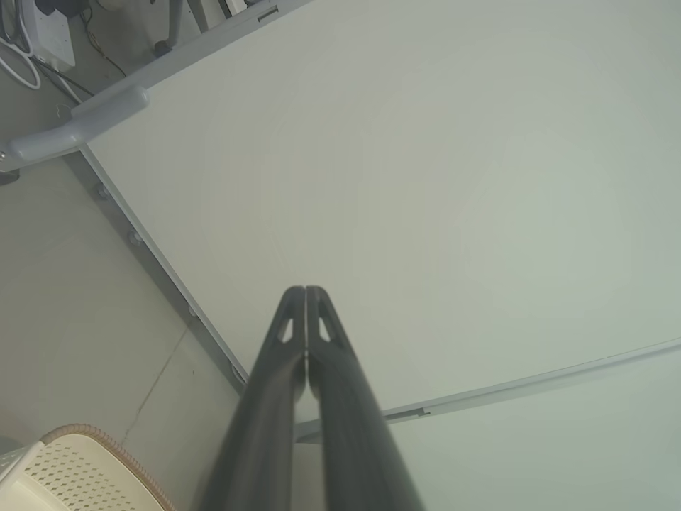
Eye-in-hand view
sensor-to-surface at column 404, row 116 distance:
596 mm
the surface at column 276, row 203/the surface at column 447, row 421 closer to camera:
The surface at column 276, row 203
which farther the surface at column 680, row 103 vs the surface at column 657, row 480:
The surface at column 657, row 480
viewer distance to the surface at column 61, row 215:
595 mm
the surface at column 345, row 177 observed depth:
652 mm
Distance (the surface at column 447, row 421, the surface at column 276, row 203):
790 mm
